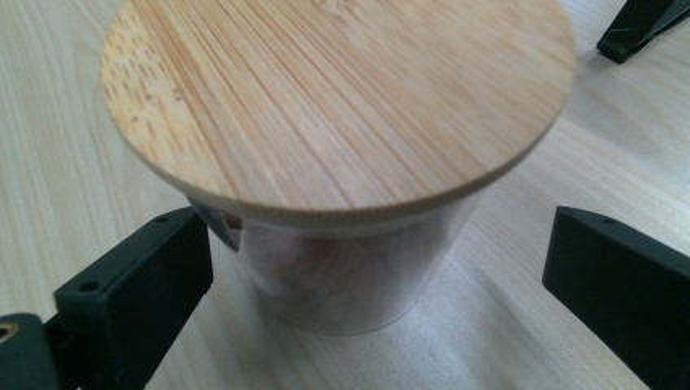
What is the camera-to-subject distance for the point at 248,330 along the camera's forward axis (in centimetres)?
11.8

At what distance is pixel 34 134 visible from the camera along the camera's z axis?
0.526 feet

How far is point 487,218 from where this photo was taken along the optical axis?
137 millimetres

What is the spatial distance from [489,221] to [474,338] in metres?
0.045

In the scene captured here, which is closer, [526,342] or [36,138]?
[526,342]

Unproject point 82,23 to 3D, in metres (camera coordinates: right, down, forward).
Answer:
(-0.153, -0.100, 0.205)

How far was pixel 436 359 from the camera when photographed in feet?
0.368

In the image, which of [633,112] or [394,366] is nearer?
[394,366]

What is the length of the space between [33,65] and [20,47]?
0.021m

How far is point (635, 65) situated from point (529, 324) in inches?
6.13

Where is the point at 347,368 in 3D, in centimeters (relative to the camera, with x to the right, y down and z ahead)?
(0.1, 5.5, 11.1)

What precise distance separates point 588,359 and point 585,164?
3.15 inches

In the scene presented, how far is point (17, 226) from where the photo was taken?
13.6 centimetres

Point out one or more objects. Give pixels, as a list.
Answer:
- bamboo lid (342, 98)

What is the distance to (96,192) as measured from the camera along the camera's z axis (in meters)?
0.144

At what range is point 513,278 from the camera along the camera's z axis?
0.411 ft

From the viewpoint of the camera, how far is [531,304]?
0.121 metres
